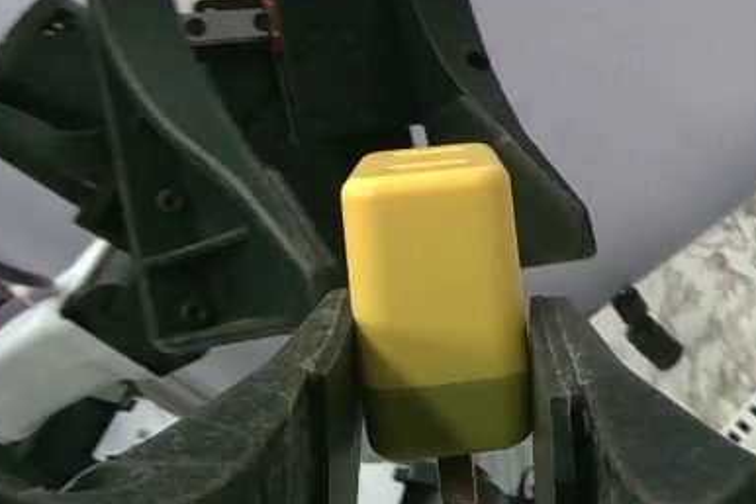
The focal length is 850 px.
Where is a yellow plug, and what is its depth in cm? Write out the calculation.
Location: (437, 308)
Opposite edges: (353, 311), (522, 291)
Apparent size = sqrt((522 - 353)^2 + (311 - 291)^2) = 170 px
True size: about 2.5 cm
Distance = focal length * true size / apparent size = 850 * 2.5 / 170 = 12.5 cm
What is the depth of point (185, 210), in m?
0.219
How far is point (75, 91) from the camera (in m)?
0.288
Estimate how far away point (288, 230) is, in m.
0.174
